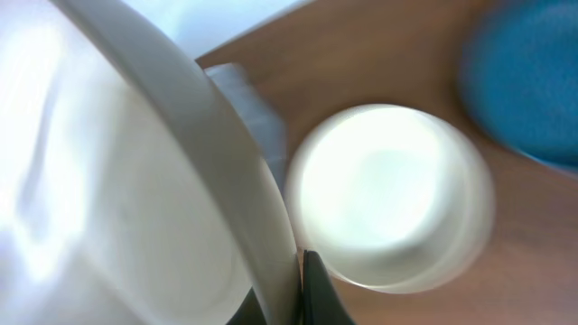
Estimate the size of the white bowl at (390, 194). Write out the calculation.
Actual span: about 25.2 cm
Edge pixels: (291, 165), (488, 231)
Span in pixels = sqrt((488 - 291)^2 + (231 - 165)^2) = 208 px
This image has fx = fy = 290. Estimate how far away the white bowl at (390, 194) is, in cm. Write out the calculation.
Distance from the camera = focal length * actual span / span in pixels = 290 * 25.2 / 208 = 35.1 cm
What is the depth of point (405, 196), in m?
0.35
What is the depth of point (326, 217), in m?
0.40
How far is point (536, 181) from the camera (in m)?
0.29
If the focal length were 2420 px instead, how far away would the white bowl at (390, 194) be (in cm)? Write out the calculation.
Distance from the camera = focal length * actual span / span in pixels = 2420 * 25.2 / 208 = 293.2 cm
